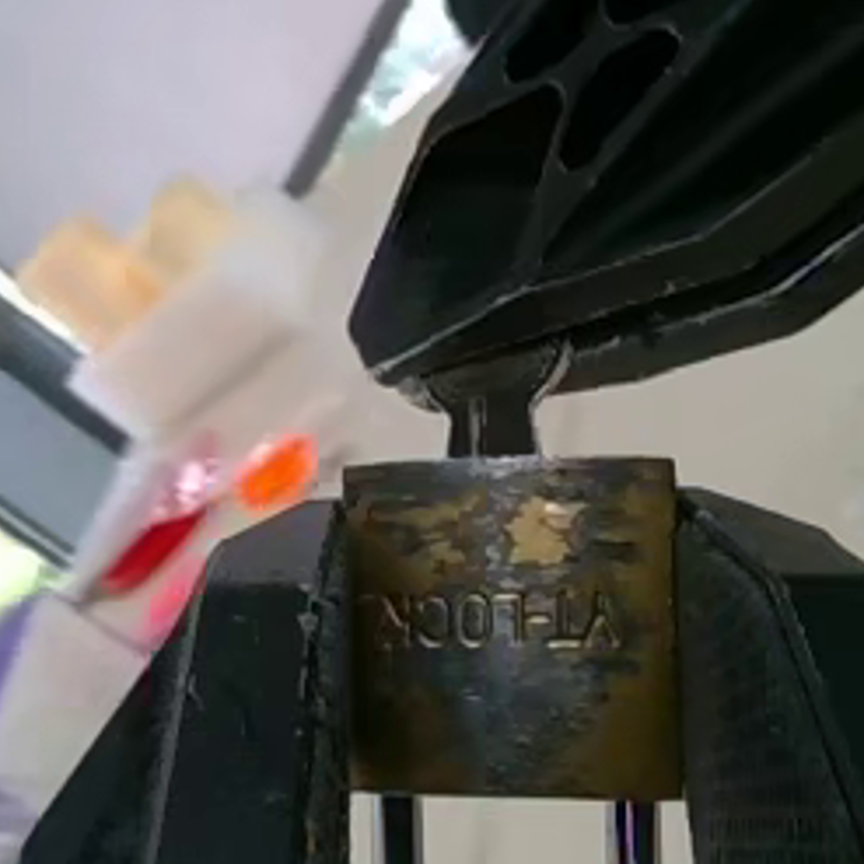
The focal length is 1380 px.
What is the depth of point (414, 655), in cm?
9.5
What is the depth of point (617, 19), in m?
0.091
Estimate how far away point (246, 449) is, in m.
0.584
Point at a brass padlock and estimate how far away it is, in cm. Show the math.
Location: (508, 575)
Opposite edges: (508, 458), (517, 794)
Size in pixels = sqrt((517 - 508)^2 + (794 - 458)^2) = 336 px
True size: about 2.3 cm
Depth = focal length * true size / size in pixels = 1380 * 2.3 / 336 = 9.4 cm
